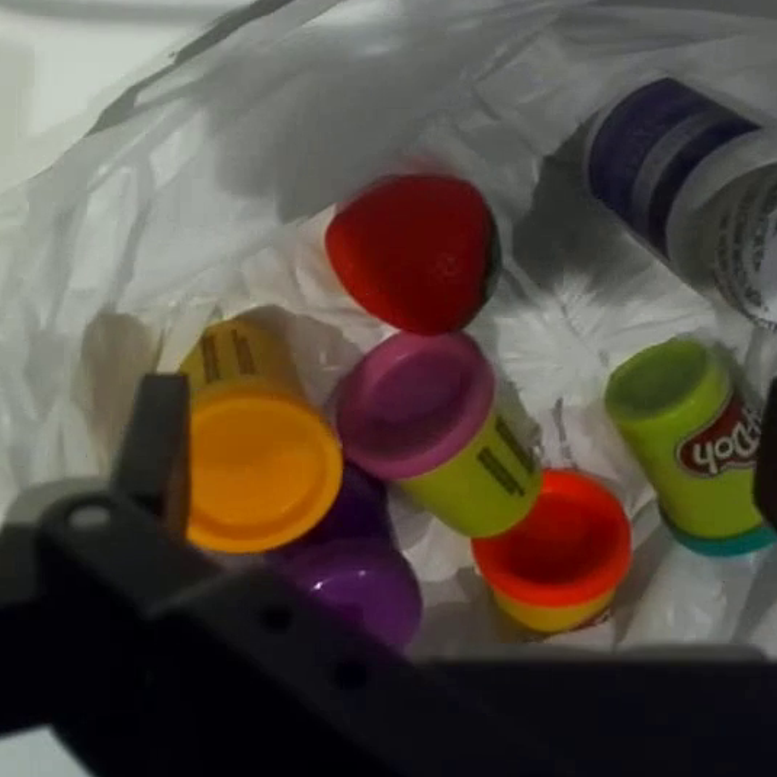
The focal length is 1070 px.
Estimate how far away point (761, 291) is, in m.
0.245
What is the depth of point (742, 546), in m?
0.335
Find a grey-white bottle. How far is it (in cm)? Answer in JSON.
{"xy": [732, 201], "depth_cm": 25.2}
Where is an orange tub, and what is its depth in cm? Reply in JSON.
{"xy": [263, 464], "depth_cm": 28.4}
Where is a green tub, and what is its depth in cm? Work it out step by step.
Location: (681, 442)
Opposite edges: (657, 345), (731, 553)
Apparent span = √((731 - 657)² + (553 - 345)²) = 221 px
True span ≈ 6.9 cm
Distance from the camera = focal length · true span / apparent span = 1070 · 6.9 / 221 = 33.4 cm
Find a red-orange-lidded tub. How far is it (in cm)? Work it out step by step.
Location: (551, 549)
Opposite edges: (501, 613), (619, 499)
Apparent span = √((619 - 501)² + (613 - 499)²) = 164 px
True span ≈ 5.4 cm
Distance from the camera = focal length · true span / apparent span = 1070 · 5.4 / 164 = 35.2 cm
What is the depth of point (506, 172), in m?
0.316
